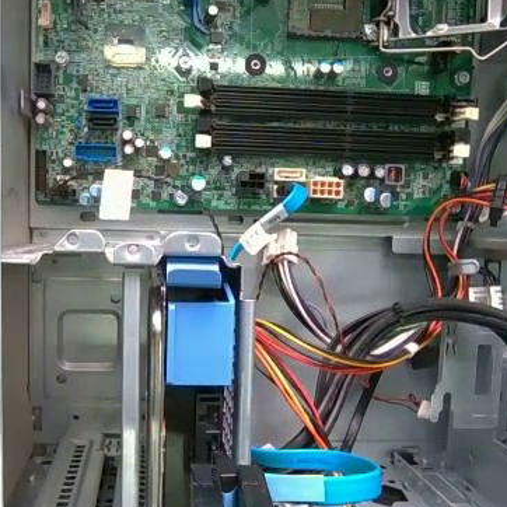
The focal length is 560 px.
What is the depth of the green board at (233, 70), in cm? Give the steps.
Actual size ≈ 23.2 cm
Opposite edges: (53, 69), (470, 73)
Size in pixels = √((470 - 53)² + (73 - 69)²) = 417 px
Depth = focal length × actual size / size in pixels = 560 × 23.2 / 417 = 31.2 cm
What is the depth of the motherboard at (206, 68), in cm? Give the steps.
Actual size ≈ 24.2 cm
Opposite edges: (33, 65), (471, 74)
Size in pixels = √((471 - 33)² + (74 - 65)²) = 438 px
Depth = focal length × actual size / size in pixels = 560 × 24.2 / 438 = 30.9 cm
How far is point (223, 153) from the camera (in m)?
0.302
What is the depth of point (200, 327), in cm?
17.3
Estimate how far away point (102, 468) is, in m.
0.282
